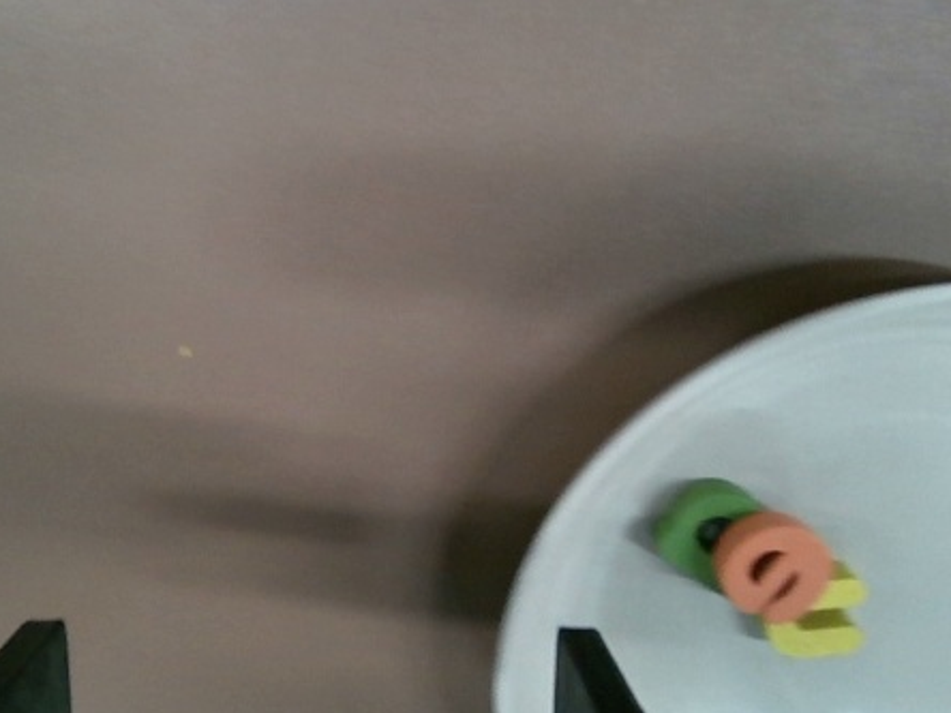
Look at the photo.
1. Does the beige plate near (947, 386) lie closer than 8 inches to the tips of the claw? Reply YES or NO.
YES
